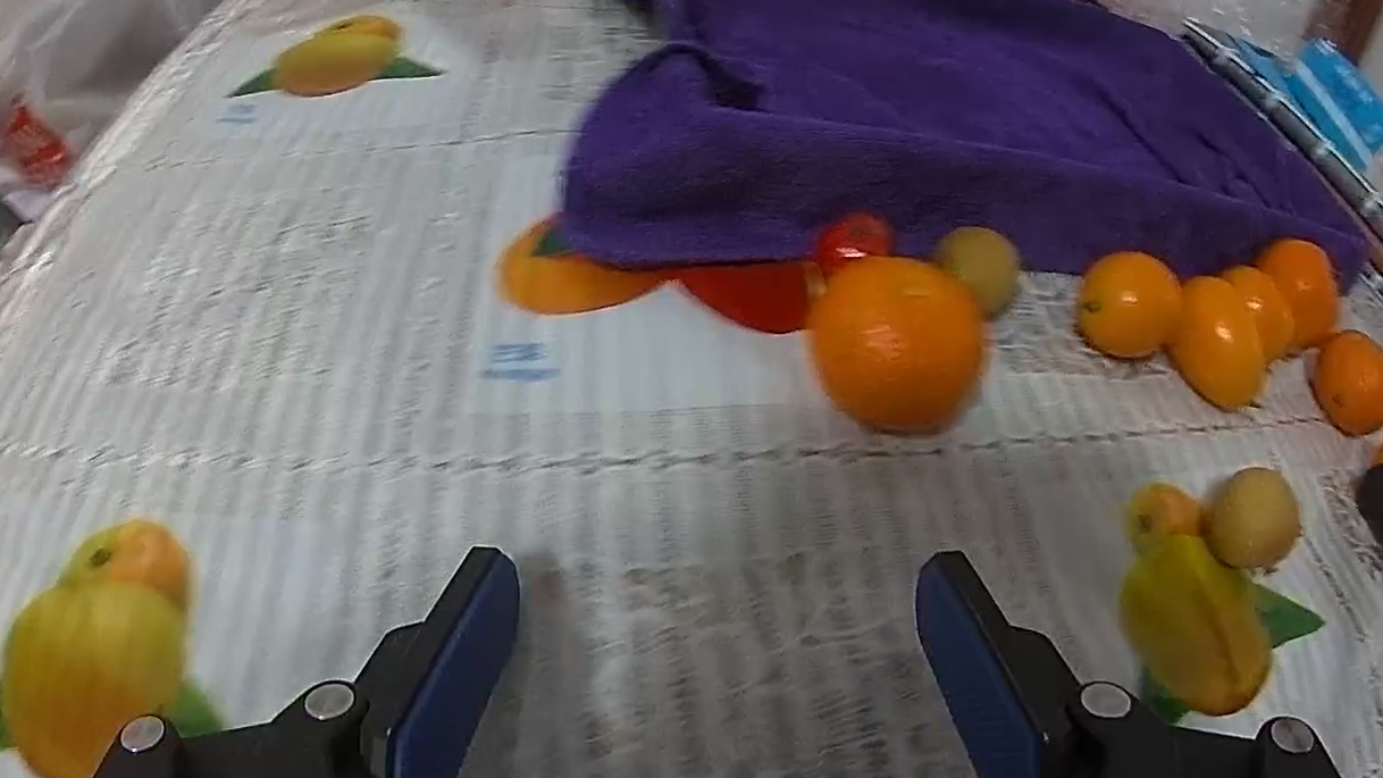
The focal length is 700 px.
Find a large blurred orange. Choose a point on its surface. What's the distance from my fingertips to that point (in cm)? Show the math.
Where the fingertips would meet: at (718, 561), depth ≈ 13.1 cm
Large blurred orange: at (895, 341), depth ≈ 14.0 cm
Forward = object depth - fingertip depth = 14.0 - 13.1 = 0.9 cm
Right of the fingertips ≈ 3.6 cm
Down from the fingertips ≈ -4.3 cm
Distance = √(forward² + right² + down²) = √(0.9² + 3.6² + (-4.3)²) = 5.7 cm
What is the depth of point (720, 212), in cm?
17.3
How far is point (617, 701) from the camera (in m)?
0.11
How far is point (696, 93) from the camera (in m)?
0.17
